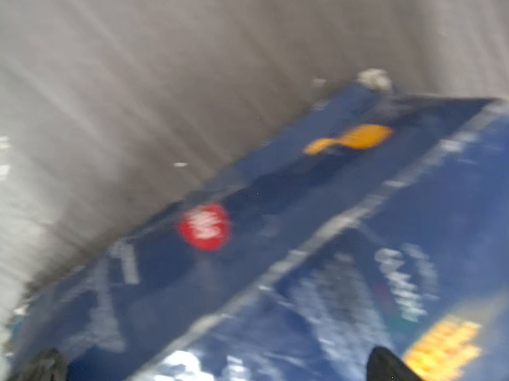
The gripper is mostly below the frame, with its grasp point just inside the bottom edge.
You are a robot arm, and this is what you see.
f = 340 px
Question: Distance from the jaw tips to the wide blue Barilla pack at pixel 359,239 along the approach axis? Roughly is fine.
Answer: I'd say 2 centimetres.

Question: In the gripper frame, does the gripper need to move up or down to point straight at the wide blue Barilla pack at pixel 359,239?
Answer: Shift up.

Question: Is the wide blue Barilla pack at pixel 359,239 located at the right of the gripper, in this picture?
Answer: Yes.

